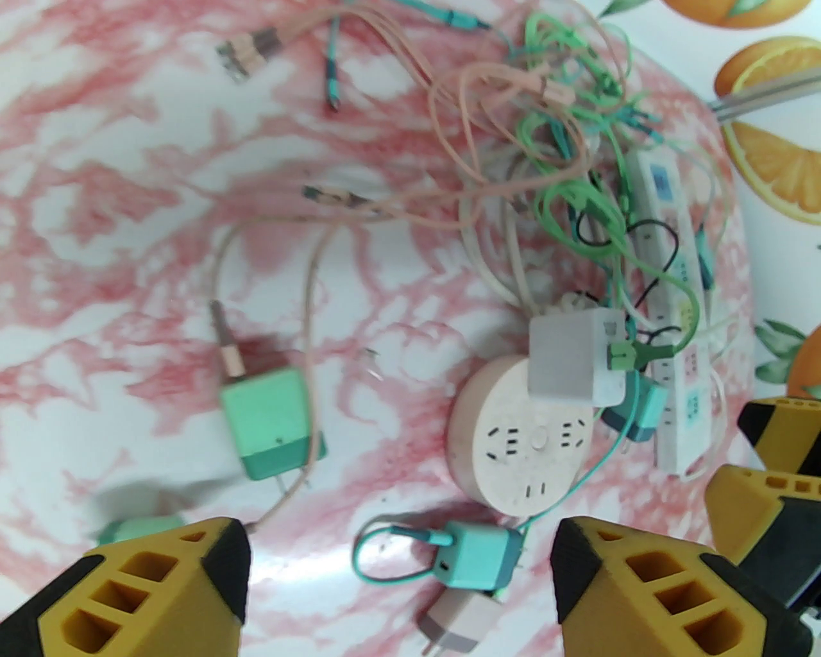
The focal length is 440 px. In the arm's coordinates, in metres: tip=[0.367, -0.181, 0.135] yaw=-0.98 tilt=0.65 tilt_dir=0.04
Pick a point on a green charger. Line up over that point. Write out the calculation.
Green charger: pixel (269, 423)
Going straight down, the gripper lands at: (288, 446)
Offset right in the image ≈ -0.008 m
Offset up in the image ≈ 0.010 m
Image right, in the arm's axes = (cos(yaw), sin(yaw)) = (cos(-0.98), sin(-0.98)) = (0.557, -0.830)
Image up, in the arm's axes = (-sin(yaw), cos(yaw)) = (0.830, 0.557)
Move = offset right · image right + offset up · image up = -0.008 · (0.557, -0.830) + 0.010 · (0.830, 0.557) = (0.004, 0.012) m
New position = tip + move = (0.367, -0.181) + (0.004, 0.012) = (0.371, -0.169) m
Length of the move = √(0.004² + 0.012²) = 0.013 m
Already lined up (within 0.02 m)? 0.013 < 0.02, so yes
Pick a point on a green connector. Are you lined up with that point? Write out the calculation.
Green connector: pixel (619, 356)
Going straight down, the gripper lands at: (288, 446)
Offset right in the image ≈ 0.146 m
Offset up in the image ≈ 0.040 m
Image right, in the arm's axes = (cos(yaw), sin(yaw)) = (cos(-0.98), sin(-0.98)) = (0.557, -0.830)
Image up, in the arm's axes = (-sin(yaw), cos(yaw)) = (0.830, 0.557)
Move = offset right · image right + offset up · image up = 0.146 · (0.557, -0.830) + 0.040 · (0.830, 0.557) = (0.115, -0.099) m
New position = tip + move = (0.367, -0.181) + (0.115, -0.099) = (0.482, -0.280) m
Length of the move = √(0.115² + (-0.099)²) = 0.152 m
Lined up (within 0.02 m)? 0.152 ≥ 0.02, so no
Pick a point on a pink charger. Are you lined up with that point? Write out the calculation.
Pink charger: pixel (458, 622)
Going straight down, the gripper lands at: (288, 446)
Offset right in the image ≈ 0.099 m
Offset up in the image ≈ -0.128 m
Image right, in the arm's axes = (cos(yaw), sin(yaw)) = (cos(-0.98), sin(-0.98)) = (0.557, -0.830)
Image up, in the arm's axes = (-sin(yaw), cos(yaw)) = (0.830, 0.557)
Move = offset right · image right + offset up · image up = 0.099 · (0.557, -0.830) + (-0.128) · (0.830, 0.557) = (-0.051, -0.153) m
New position = tip + move = (0.367, -0.181) + (-0.051, -0.153) = (0.316, -0.334) m
Length of the move = √((-0.051)² + (-0.153)²) = 0.161 m
Lined up (within 0.02 m)? 0.161 ≥ 0.02, so no
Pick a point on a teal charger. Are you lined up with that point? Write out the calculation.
Teal charger: pixel (478, 555)
Going straight down, the gripper lands at: (288, 446)
Offset right in the image ≈ 0.107 m
Offset up in the image ≈ -0.076 m
Image right, in the arm's axes = (cos(yaw), sin(yaw)) = (cos(-0.98), sin(-0.98)) = (0.557, -0.830)
Image up, in the arm's axes = (-sin(yaw), cos(yaw)) = (0.830, 0.557)
Move = offset right · image right + offset up · image up = 0.107 · (0.557, -0.830) + (-0.076) · (0.830, 0.557) = (-0.003, -0.131) m
New position = tip + move = (0.367, -0.181) + (-0.003, -0.131) = (0.364, -0.312) m
Length of the move = √((-0.003)² + (-0.131)²) = 0.131 m
Lined up (within 0.02 m)? 0.131 ≥ 0.02, so no
